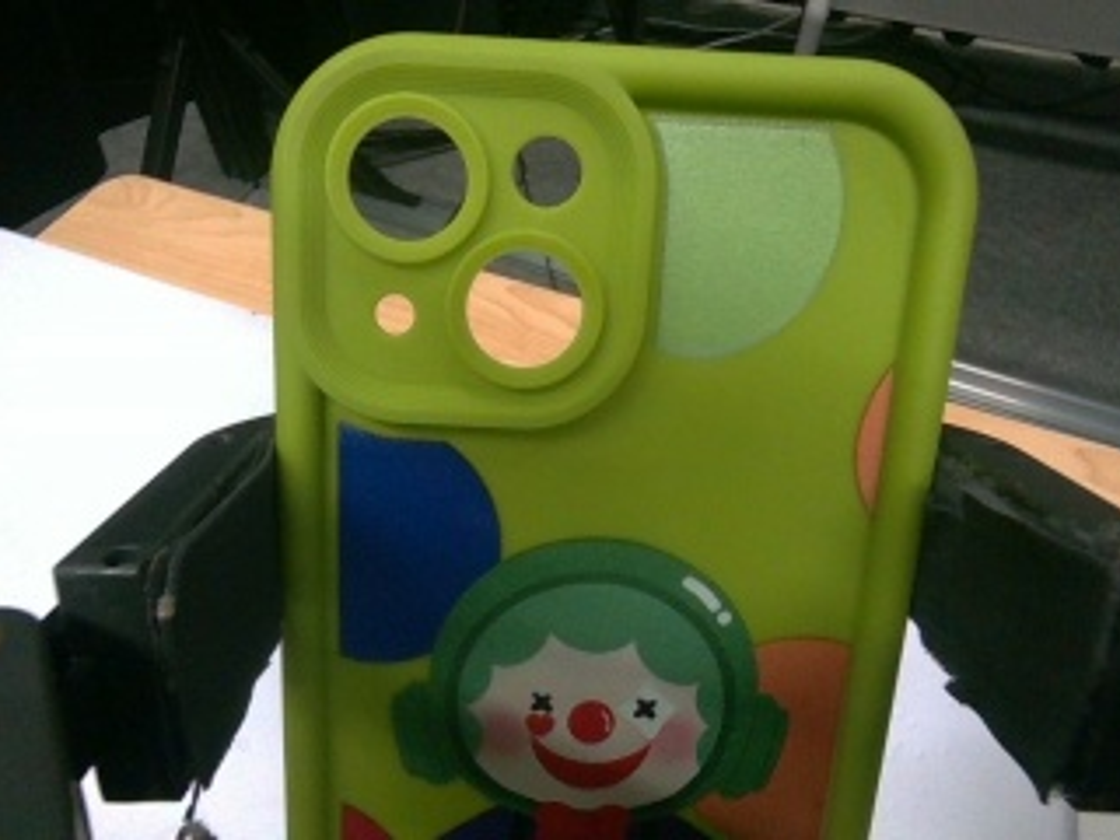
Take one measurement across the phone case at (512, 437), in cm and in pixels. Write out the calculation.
Physical span ≈ 6.8 cm
Edge pixels: (281, 437), (936, 437)
Span in the image = 936 - 281 = 655 px
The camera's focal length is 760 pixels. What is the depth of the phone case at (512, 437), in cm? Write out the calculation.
Distance = focal length × physical span / span in the image = 760 × 6.8 / 655 = 7.9 cm
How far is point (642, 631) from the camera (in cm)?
8.1
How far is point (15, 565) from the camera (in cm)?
33.8
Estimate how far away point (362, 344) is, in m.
0.078
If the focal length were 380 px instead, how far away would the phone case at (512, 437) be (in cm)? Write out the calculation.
Distance = focal length × physical span / span in the image = 380 × 6.8 / 655 = 3.9 cm
